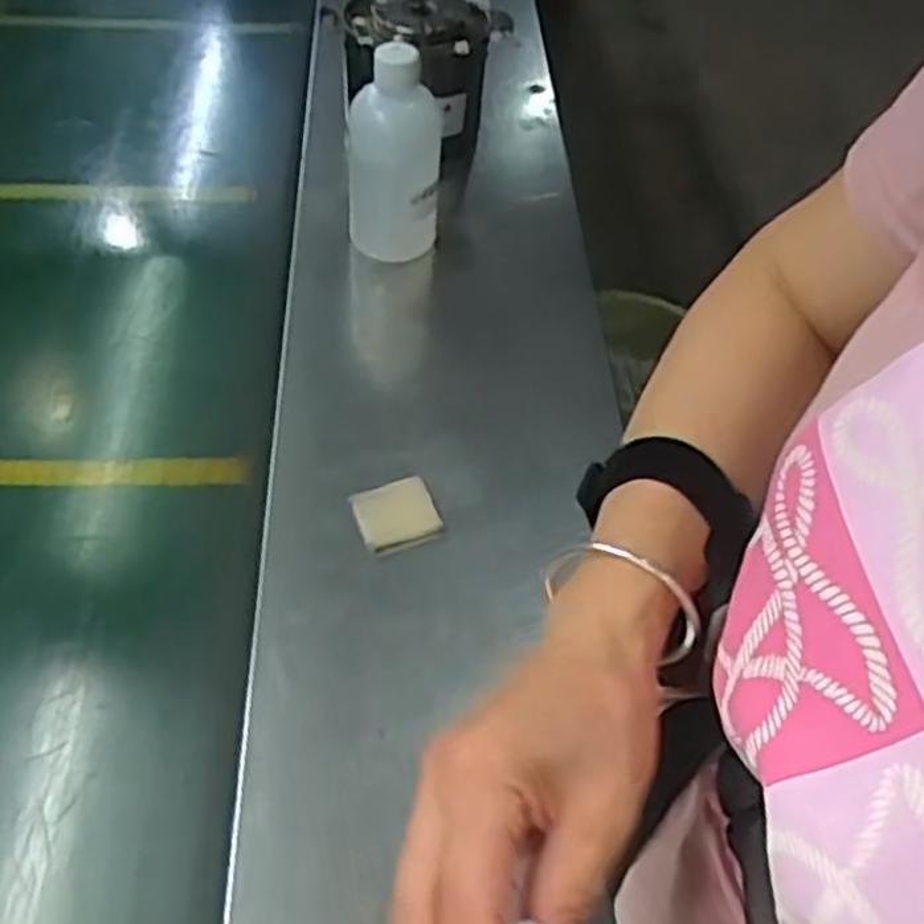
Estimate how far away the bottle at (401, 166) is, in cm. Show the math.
Endpoints: (394, 42), (394, 262)
True size ≈ 19.4 cm
Size in pixels = 262 - 42 = 220 px
Focal length ≈ 970 px
Distance = focal length × true size / size in pixels = 970 × 19.4 / 220 = 85.5 cm
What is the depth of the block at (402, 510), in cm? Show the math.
Endpoints: (357, 527), (434, 503)
True size ≈ 5.7 cm
Size in pixels = √((434 - 357)² + (527 - 503)²) = 81 px
Distance = focal length × true size / size in pixels = 970 × 5.7 / 81 = 68.3 cm
